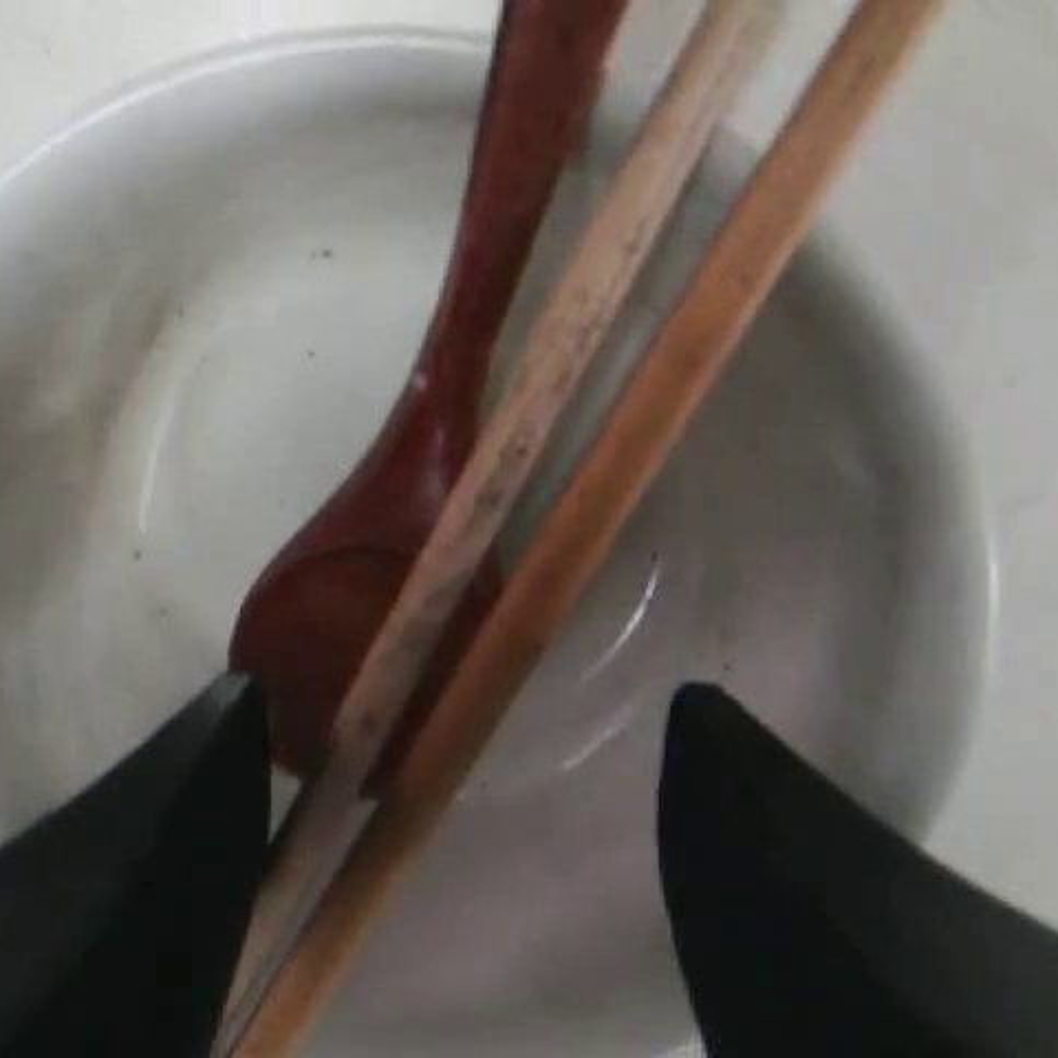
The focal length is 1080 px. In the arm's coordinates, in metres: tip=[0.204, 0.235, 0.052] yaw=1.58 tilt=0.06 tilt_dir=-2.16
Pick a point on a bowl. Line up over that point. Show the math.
Bowl: pixel (1, 441)
Spot straight below the gripper: (450, 789)
Gap right in the picture ≈ -0.057 m
Gap up in the picture ≈ 0.032 m
Picture right, in the arm's axes = (cos(yaw), sin(yaw)) = (cos(1.58), sin(1.58)) = (-0.009, 1.000)
Picture up, in the arm's axes = (-sin(yaw), cos(yaw)) = (-1.000, -0.009)
Move = gap right * picture right + gap up * picture up = -0.057 * (-0.009, 1.000) + 0.032 * (-1.000, -0.009) = (-0.031, -0.057) m
New position = tip + move = (0.204, 0.235) + (-0.031, -0.057) = (0.173, 0.178) m
Length of the move = sqrt((-0.031)^2 + (-0.057)^2) = 0.065 m
Already lined up (within 0.02 m)? 0.065 >= 0.02, so no
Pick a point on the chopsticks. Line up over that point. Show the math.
Chopsticks: pixel (671, 375)
Spot straight below the gripper: (450, 789)
Gap right in the picture ≈ 0.019 m
Gap up in the picture ≈ 0.048 m
Picture right, in the arm's axes = (cos(yaw), sin(yaw)) = (cos(1.58), sin(1.58)) = (-0.009, 1.000)
Picture up, in the arm's axes = (-sin(yaw), cos(yaw)) = (-1.000, -0.009)
Move = gap right * picture right + gap up * picture up = 0.019 * (-0.009, 1.000) + 0.048 * (-1.000, -0.009) = (-0.048, 0.019) m
New position = tip + move = (0.204, 0.235) + (-0.048, 0.019) = (0.156, 0.254) m
Length of the move = sqrt((-0.048)^2 + 0.019^2) = 0.052 m
Already lined up (within 0.02 m)? 0.052 >= 0.02, so no
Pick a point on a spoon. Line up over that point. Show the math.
Spoon: pixel (428, 422)
Spot straight below the gripper: (450, 789)
Gap right in the picture ≈ -0.005 m
Gap up in the picture ≈ 0.037 m
Picture right, in the arm's axes = (cos(yaw), sin(yaw)) = (cos(1.58), sin(1.58)) = (-0.009, 1.000)
Picture up, in the arm's axes = (-sin(yaw), cos(yaw)) = (-1.000, -0.009)
Move = gap right * picture right + gap up * picture up = -0.005 * (-0.009, 1.000) + 0.037 * (-1.000, -0.009) = (-0.037, -0.005) m
New position = tip + move = (0.204, 0.235) + (-0.037, -0.005) = (0.167, 0.230) m
Length of the move = sqrt((-0.037)^2 + (-0.005)^2) = 0.037 m
Already lined up (within 0.02 m)? 0.037 >= 0.02, so no
